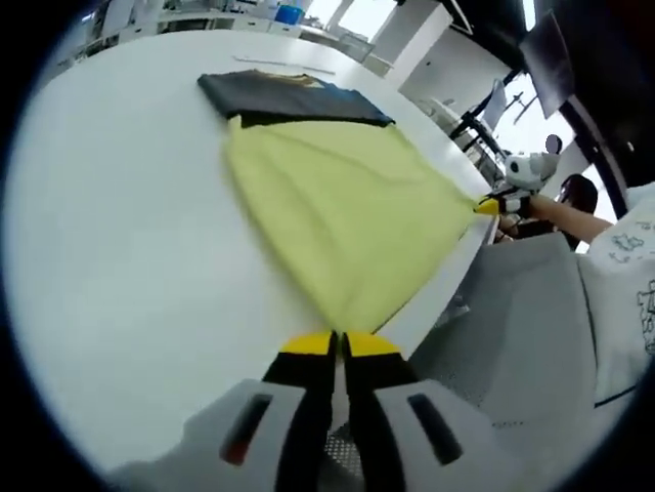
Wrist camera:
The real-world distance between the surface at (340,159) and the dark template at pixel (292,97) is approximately 14.5cm.
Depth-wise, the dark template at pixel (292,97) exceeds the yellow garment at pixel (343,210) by 7.3cm.
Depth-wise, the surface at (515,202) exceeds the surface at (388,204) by 6.2cm.
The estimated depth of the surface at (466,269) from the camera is 25.9cm.
